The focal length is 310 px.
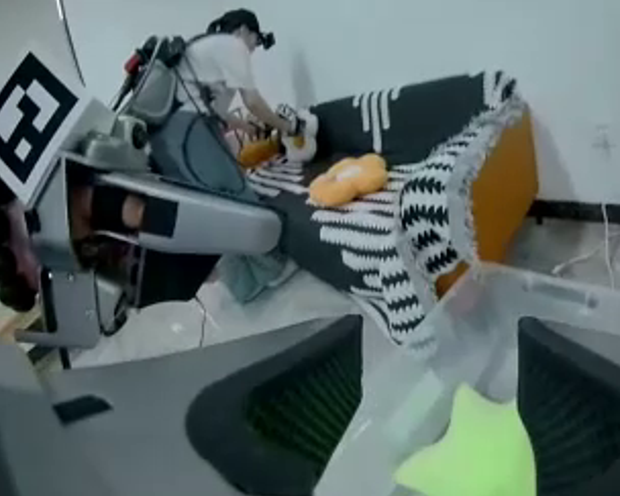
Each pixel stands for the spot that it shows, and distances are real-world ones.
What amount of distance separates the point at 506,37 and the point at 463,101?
0.898ft

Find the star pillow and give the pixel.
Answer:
(470, 468)

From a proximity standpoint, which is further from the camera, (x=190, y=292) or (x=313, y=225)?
(x=313, y=225)

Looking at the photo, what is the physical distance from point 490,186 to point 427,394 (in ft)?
1.72

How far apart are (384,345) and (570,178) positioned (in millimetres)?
891

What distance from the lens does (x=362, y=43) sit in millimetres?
1202

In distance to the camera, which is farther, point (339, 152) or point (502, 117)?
point (339, 152)

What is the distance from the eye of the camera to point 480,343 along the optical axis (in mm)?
744

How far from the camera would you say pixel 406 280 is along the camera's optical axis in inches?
27.06

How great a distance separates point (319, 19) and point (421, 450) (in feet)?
5.68

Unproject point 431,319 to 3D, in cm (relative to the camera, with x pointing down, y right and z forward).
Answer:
(15.9, 24.1, 62.4)

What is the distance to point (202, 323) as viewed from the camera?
172.9cm

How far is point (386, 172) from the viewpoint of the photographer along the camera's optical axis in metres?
1.01

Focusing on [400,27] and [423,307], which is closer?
[423,307]

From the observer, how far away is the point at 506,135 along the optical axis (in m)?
0.68

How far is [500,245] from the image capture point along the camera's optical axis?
768 millimetres

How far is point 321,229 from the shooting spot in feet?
3.34

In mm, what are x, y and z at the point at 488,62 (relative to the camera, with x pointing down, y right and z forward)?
(-635, 571, 802)
